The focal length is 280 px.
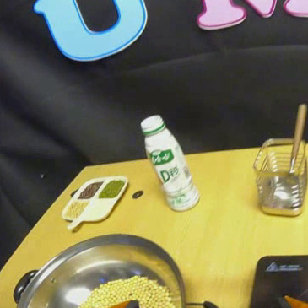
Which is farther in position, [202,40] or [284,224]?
[202,40]

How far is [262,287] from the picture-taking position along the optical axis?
0.259 meters

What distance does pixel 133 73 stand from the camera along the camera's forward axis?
721 millimetres

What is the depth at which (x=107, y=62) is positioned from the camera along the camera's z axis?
718 mm

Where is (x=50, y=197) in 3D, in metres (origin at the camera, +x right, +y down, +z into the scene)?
(-0.398, 0.170, 0.970)

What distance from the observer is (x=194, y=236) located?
1.461 ft

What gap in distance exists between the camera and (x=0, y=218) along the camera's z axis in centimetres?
90.7

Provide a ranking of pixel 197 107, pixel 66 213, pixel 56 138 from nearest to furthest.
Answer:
1. pixel 66 213
2. pixel 197 107
3. pixel 56 138

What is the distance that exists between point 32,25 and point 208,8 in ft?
1.671

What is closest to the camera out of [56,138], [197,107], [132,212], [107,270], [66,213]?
[107,270]

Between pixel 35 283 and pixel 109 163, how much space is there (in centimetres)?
57.3

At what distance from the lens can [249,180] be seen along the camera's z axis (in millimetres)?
526

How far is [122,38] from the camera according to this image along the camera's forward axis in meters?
0.664

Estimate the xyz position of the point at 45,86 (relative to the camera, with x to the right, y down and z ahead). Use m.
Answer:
(-0.344, -0.245, 0.789)

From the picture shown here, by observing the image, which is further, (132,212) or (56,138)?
(56,138)

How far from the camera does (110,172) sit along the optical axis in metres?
0.783

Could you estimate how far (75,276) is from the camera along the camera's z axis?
0.383 m

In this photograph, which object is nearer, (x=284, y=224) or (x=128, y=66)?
(x=284, y=224)

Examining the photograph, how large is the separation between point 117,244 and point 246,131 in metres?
0.516

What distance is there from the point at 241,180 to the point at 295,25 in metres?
0.446

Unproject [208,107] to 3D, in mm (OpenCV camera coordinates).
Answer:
(142, -145, 722)

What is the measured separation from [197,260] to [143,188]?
0.281m

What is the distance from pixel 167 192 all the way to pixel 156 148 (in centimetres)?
10.5
